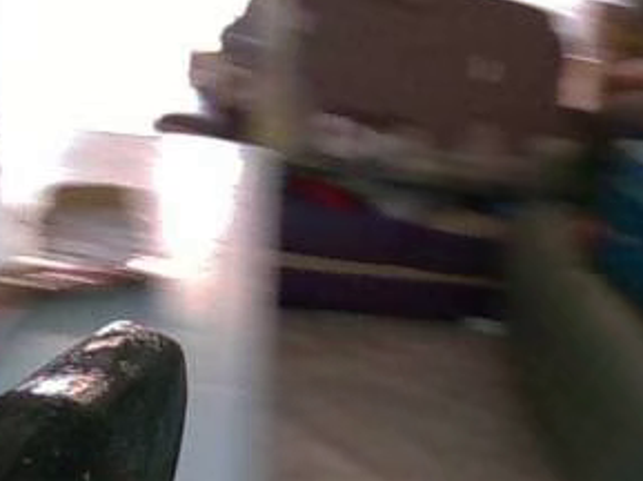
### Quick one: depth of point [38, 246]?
about 0.614 metres

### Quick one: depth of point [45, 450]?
about 0.070 metres

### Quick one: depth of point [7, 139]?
about 0.919 metres

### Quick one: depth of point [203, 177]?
about 0.871 metres

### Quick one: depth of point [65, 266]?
about 0.547 metres

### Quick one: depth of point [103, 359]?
about 0.087 metres

